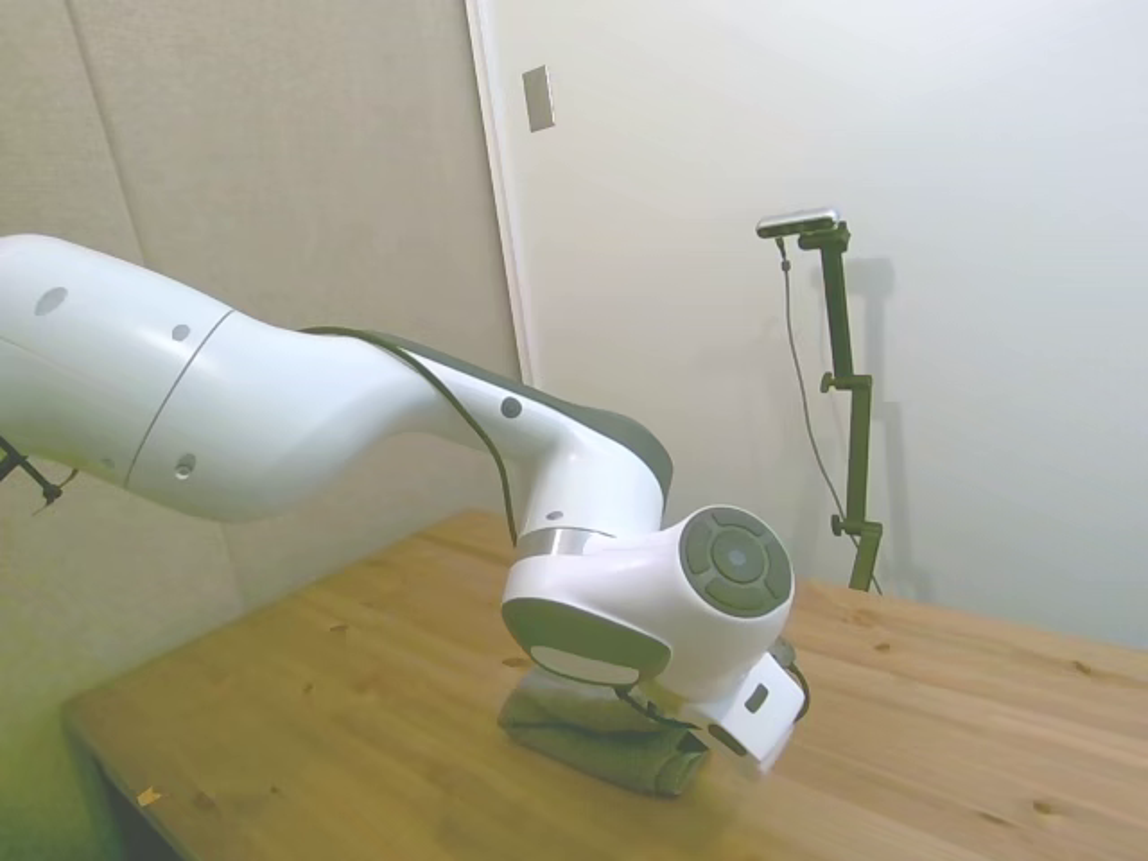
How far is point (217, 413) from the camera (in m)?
0.331
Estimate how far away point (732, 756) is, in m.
0.546
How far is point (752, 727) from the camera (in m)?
0.488
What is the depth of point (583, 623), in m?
0.412
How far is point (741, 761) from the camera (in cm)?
54.0
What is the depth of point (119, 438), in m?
0.325
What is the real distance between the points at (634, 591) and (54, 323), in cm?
31.5
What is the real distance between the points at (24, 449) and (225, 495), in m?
0.092
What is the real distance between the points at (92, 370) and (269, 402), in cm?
7.5
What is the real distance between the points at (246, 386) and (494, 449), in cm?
18.5
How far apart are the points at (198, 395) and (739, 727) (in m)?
0.399
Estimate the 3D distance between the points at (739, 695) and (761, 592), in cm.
14.2
